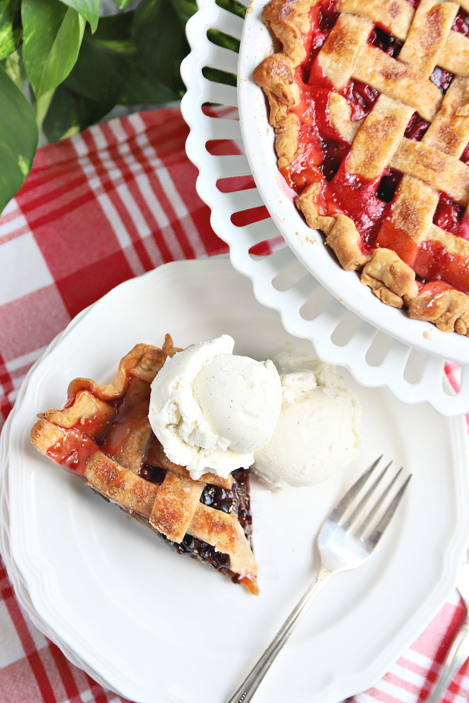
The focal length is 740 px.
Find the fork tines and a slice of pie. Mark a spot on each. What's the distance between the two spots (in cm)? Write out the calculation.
Fork tines: pixel (369, 505), depth ~ 34.7 cm
Slice of pie: pixel (145, 467), depth ~ 32.0 cm
Difference across the image ~ 10.5 cm
Depth difference = 34.7 - 32.0 = 2.7 cm
Total distance = sqrt(difference across the image**2 + depth difference**2) = sqrt(10.5**2 + 2.7**2) = 10.8 cm
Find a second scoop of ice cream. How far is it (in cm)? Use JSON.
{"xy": [310, 424], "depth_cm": 33.3}
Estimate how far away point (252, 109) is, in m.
0.284
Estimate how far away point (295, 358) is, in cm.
34.3
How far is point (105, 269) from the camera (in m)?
0.362
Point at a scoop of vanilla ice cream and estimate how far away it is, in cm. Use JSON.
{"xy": [215, 407], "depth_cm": 29.8}
